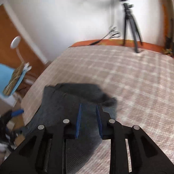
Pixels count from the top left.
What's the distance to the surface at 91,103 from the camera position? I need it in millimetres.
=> 169 mm
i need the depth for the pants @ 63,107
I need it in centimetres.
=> 18.6 cm
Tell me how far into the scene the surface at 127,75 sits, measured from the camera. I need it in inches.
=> 8.6 in
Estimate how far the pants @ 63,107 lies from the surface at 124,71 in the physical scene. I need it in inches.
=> 8.0 in
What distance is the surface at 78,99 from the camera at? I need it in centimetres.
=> 18.5 cm
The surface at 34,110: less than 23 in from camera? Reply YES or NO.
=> YES
